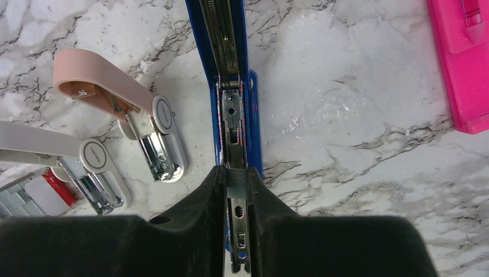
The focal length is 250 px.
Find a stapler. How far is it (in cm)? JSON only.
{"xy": [90, 80], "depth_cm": 10.9}
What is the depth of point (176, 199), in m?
0.206
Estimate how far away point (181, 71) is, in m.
0.171
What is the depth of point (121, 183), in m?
0.198
